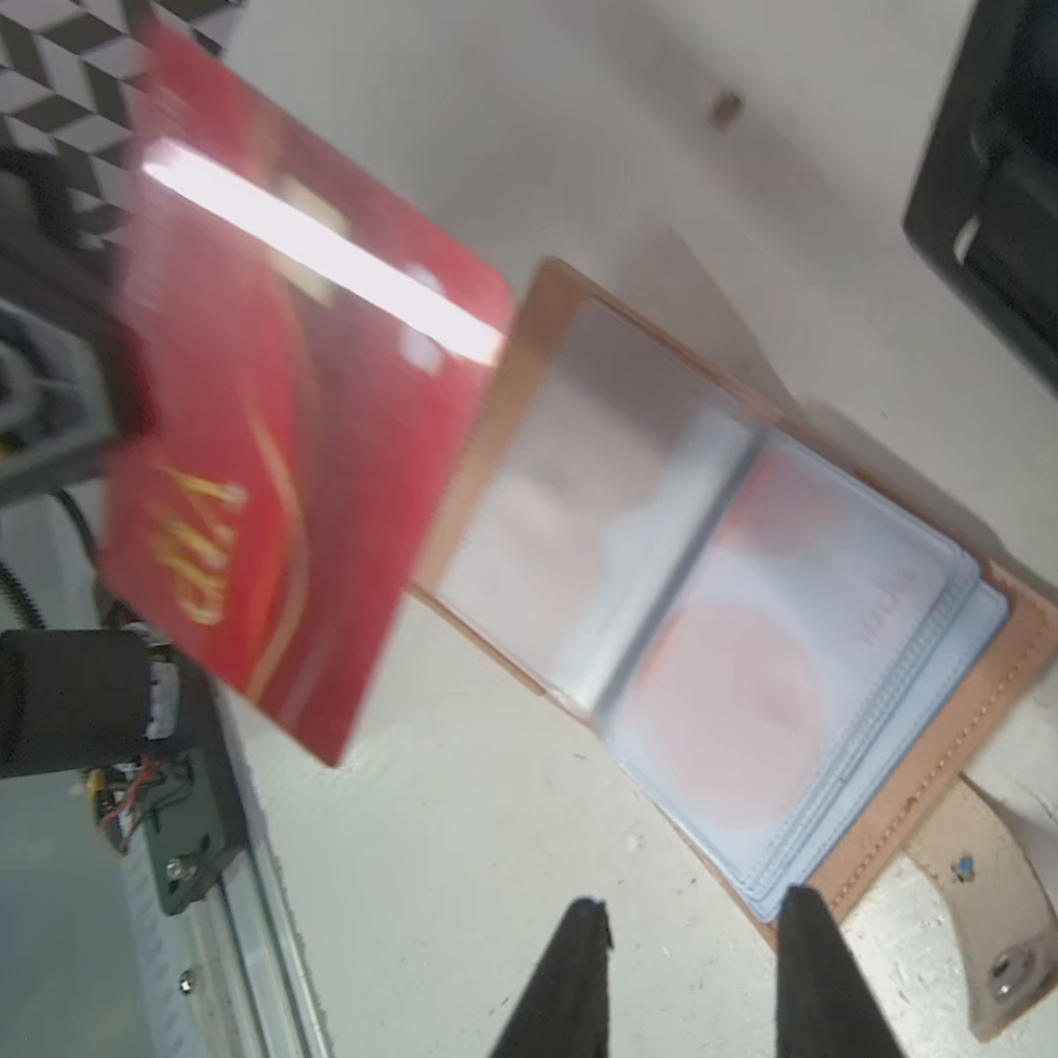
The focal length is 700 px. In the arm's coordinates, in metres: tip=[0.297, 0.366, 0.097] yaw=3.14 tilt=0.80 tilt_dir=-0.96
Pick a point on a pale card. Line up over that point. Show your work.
Pale card: at (744, 708)
Going straight down, the gripper lands at: (816, 820)
Error right in the image ≈ -0.017 m
Error up in the image ≈ 0.023 m
Image right, in the arm's axes = (cos(yaw), sin(yaw)) = (cos(3.14), sin(3.14)) = (-1.000, 0.002)
Image up, in the arm's axes = (-sin(yaw), cos(yaw)) = (-0.002, -1.000)
Move = error right × image right + error up × image up = -0.017 × (-1.000, 0.002) + 0.023 × (-0.002, -1.000) = (0.017, -0.023) m
Target = tip + move = (0.297, 0.366) + (0.017, -0.023) = (0.314, 0.343) m
Length of the move = √(0.017² + (-0.023)²) = 0.029 m
Already lined up (within 0.02 m)? 0.029 ≥ 0.02, so no
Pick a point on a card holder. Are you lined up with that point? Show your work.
Card holder: at (1031, 645)
Going straight down, the gripper lands at: (816, 820)
Error right in the image ≈ 0.047 m
Error up in the image ≈ 0.038 m
Image right, in the arm's axes = (cos(yaw), sin(yaw)) = (cos(3.14), sin(3.14)) = (-1.000, 0.002)
Image up, in the arm's axes = (-sin(yaw), cos(yaw)) = (-0.002, -1.000)
Move = error right × image right + error up × image up = 0.047 × (-1.000, 0.002) + 0.038 × (-0.002, -1.000) = (-0.047, -0.038) m
Target = tip + move = (0.297, 0.366) + (-0.047, -0.038) = (0.250, 0.328) m
Length of the move = √((-0.047)² + (-0.038)²) = 0.060 m
Lined up (within 0.02 m)? 0.060 ≥ 0.02, so no
